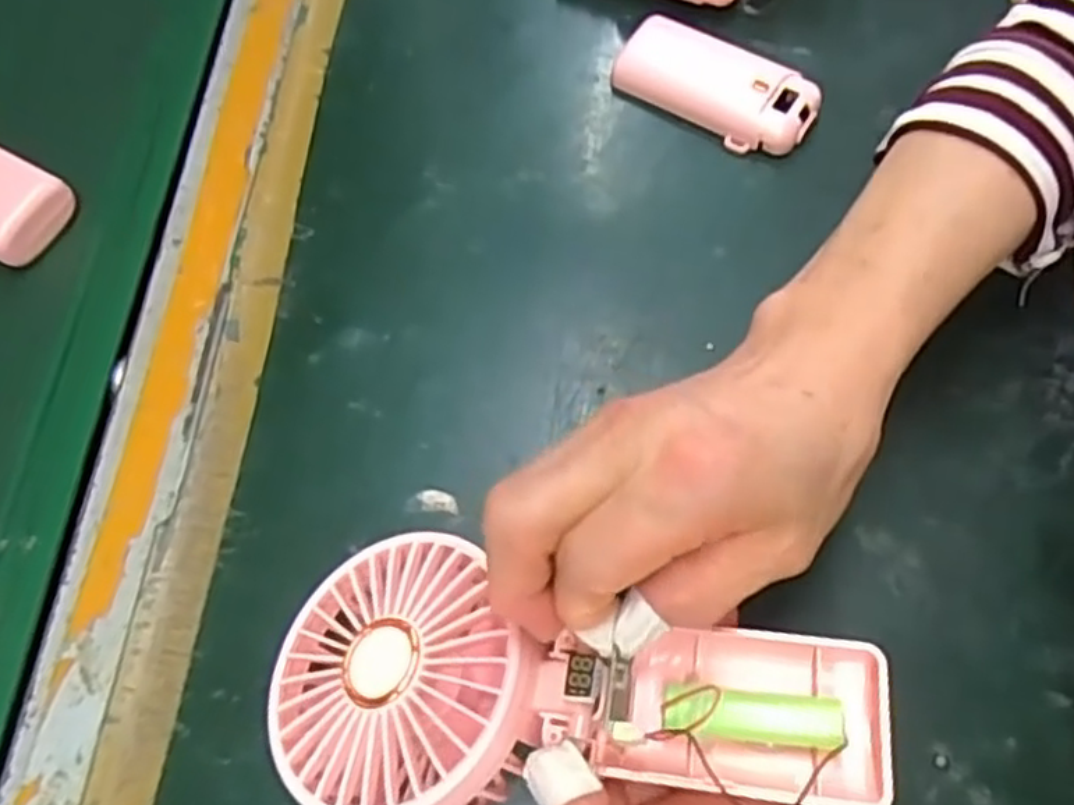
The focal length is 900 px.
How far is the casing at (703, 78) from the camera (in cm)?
41.6
